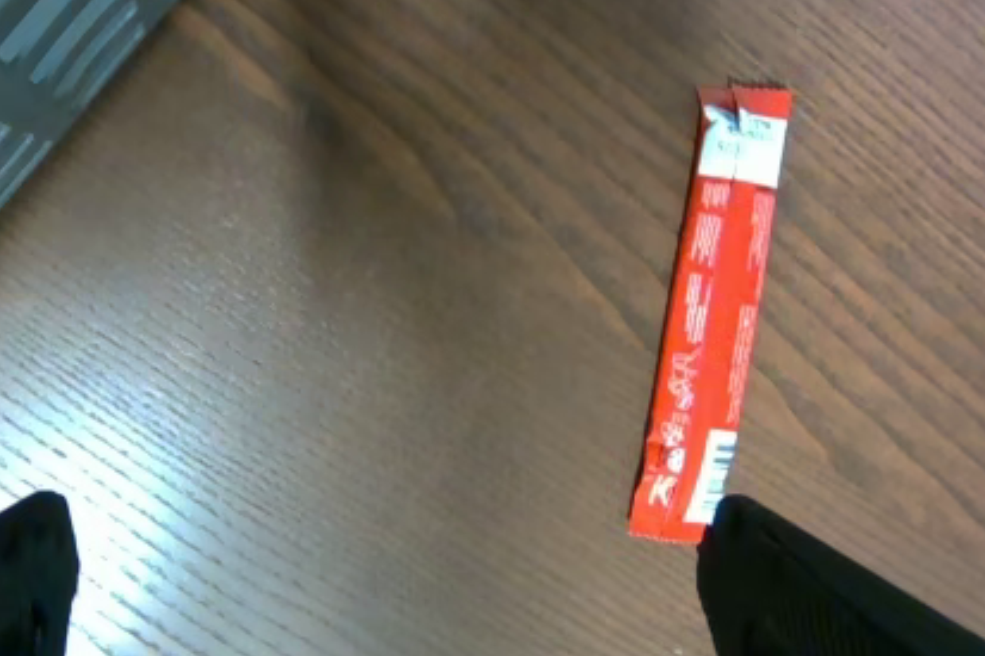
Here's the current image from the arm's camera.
Looking through the camera, the red stick packet is about 10 inches away.
Lengthwise, the red stick packet comes in at around 6 inches.
The real width of the red stick packet is roughly 1 inch.
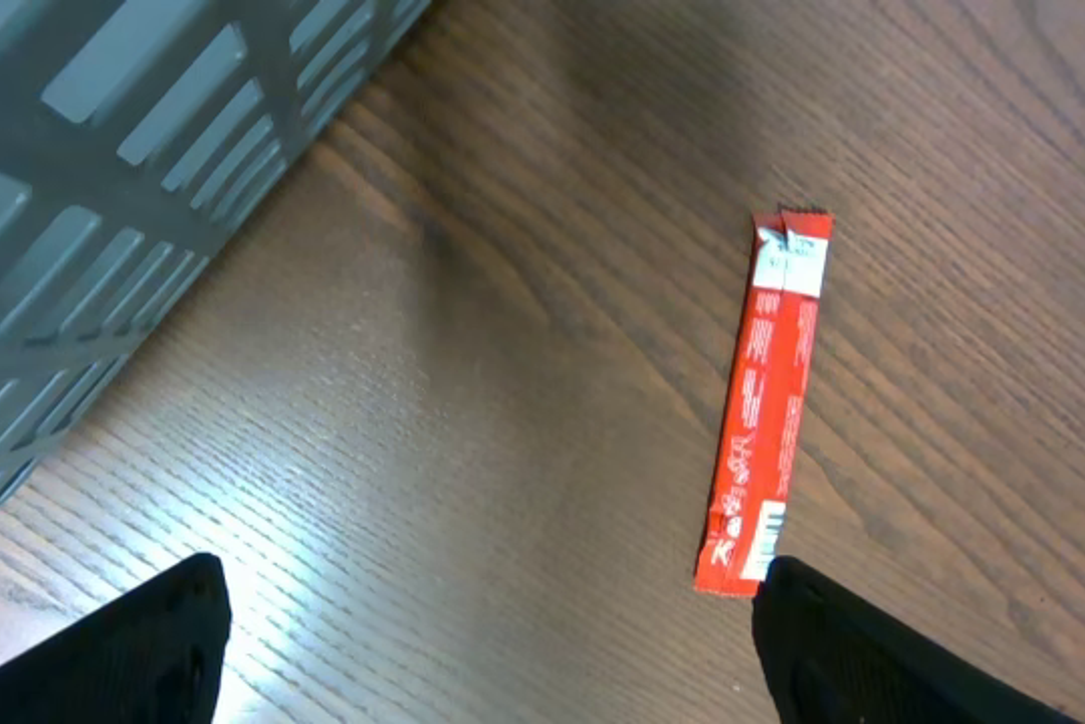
Looking through the camera, the red stick packet is about 10 inches away.
